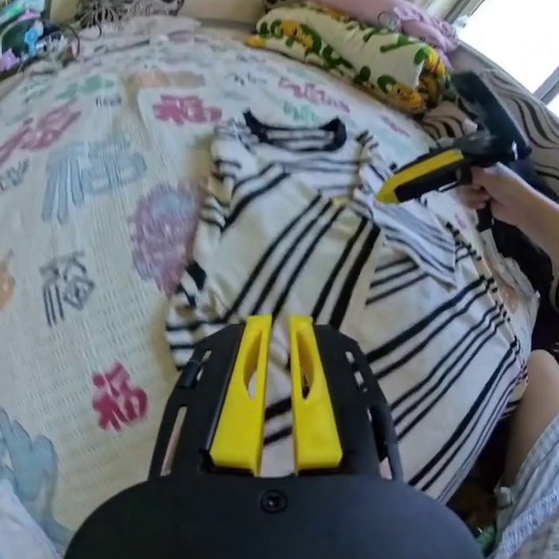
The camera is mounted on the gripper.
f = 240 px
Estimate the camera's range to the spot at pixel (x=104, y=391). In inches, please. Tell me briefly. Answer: Somewhere near 5.9 in.
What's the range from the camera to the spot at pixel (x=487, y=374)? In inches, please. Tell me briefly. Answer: Close to 10.9 in.
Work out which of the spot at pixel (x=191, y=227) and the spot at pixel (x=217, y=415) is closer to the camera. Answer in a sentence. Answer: The spot at pixel (x=217, y=415) is in front.
